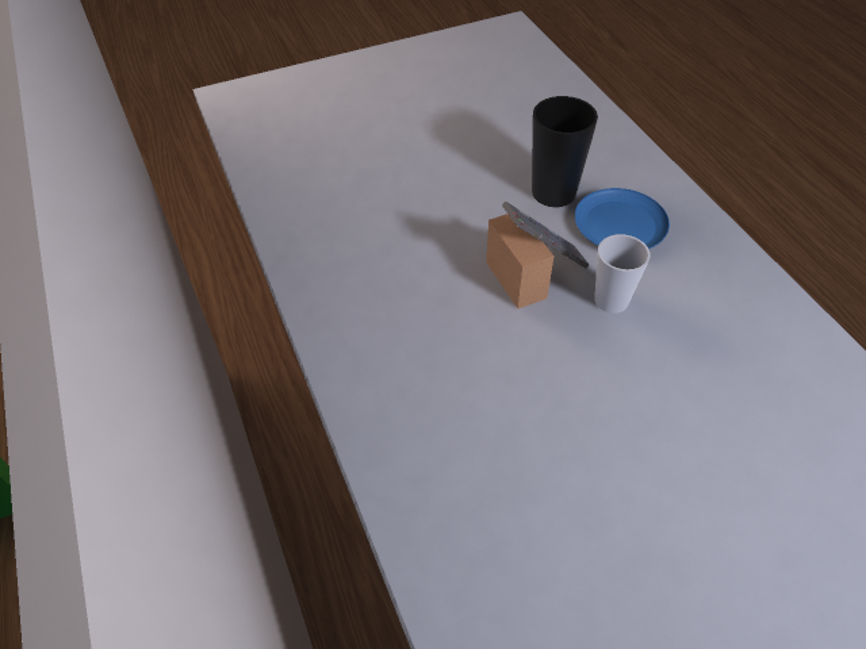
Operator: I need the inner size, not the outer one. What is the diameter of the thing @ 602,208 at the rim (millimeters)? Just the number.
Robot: 141
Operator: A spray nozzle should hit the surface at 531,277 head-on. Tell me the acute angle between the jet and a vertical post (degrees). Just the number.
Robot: 90
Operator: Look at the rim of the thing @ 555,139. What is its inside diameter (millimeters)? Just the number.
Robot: 87
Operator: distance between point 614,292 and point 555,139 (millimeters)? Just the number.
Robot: 245
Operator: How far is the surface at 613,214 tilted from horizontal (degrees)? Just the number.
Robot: 0
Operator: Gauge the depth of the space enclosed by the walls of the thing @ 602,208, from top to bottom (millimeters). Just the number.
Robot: 12
